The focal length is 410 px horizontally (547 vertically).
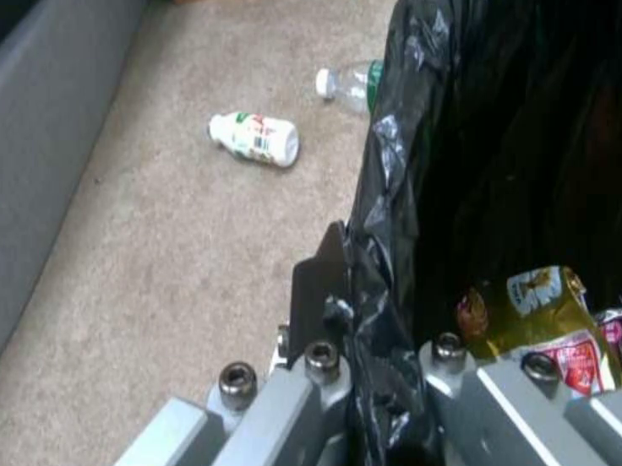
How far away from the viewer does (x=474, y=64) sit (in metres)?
0.147

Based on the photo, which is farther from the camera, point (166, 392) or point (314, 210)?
point (314, 210)

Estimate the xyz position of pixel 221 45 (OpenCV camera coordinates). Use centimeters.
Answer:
(-17.9, -28.1, 84.1)

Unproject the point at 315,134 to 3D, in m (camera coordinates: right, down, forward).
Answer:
(0.006, -0.111, 0.642)

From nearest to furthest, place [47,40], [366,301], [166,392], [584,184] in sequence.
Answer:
[366,301] < [584,184] < [166,392] < [47,40]

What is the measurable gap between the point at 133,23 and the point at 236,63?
0.290 m

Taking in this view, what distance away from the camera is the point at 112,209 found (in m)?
0.645

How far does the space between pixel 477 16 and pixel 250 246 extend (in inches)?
17.35

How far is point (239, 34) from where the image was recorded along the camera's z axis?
847 mm

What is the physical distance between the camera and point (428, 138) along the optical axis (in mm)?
118

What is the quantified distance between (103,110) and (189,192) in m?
0.278

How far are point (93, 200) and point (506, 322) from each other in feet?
2.099

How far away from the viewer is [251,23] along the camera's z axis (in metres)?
0.862

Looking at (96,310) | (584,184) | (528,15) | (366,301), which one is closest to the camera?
(366,301)

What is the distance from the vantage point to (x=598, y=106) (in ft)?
0.638

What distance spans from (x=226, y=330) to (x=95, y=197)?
33.2 centimetres

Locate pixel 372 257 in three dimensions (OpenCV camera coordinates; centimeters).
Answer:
(1.6, 0.5, 11.3)

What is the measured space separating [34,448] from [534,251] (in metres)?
0.524

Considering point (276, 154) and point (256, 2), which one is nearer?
point (276, 154)

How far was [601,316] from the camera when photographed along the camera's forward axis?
224mm

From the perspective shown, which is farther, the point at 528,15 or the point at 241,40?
the point at 241,40

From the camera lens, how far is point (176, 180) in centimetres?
65.3

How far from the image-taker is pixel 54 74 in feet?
2.085
